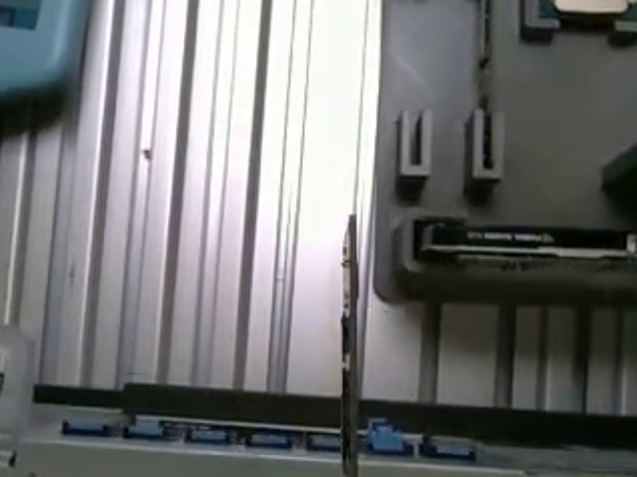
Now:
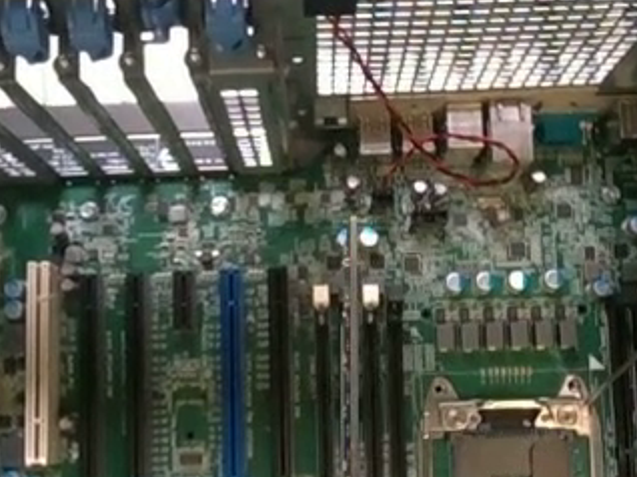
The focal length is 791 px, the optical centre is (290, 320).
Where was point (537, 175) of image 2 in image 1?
out of view
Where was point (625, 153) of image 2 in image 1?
out of view
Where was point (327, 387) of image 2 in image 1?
out of view
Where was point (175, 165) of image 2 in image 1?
out of view
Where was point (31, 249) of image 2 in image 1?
out of view
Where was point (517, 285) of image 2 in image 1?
out of view
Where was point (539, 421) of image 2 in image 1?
out of view
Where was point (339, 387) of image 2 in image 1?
out of view
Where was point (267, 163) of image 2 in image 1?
out of view
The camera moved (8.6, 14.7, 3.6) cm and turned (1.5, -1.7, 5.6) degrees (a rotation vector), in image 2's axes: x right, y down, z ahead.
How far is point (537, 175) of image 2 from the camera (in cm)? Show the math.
Same point in image 1: out of view, so can't triangulate
Depth ≈ 33.4 cm
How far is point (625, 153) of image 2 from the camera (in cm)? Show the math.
Same point in image 1: out of view, so can't triangulate
Depth ≈ 34.4 cm
